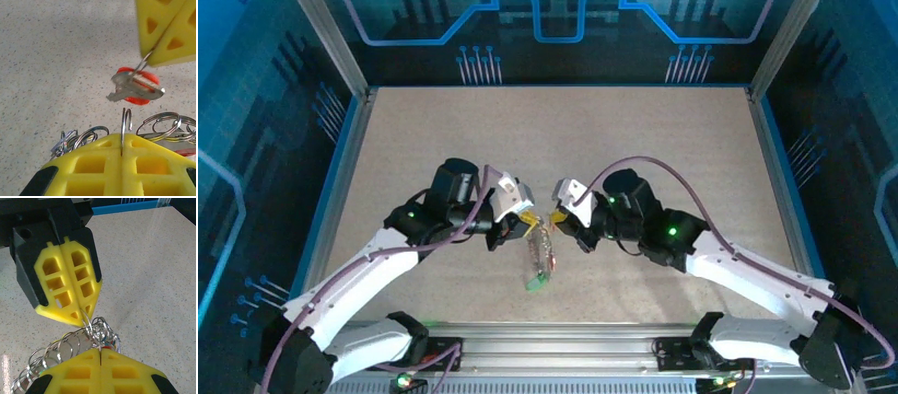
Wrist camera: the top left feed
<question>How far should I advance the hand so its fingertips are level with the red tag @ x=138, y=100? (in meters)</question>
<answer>0.021 meters</answer>
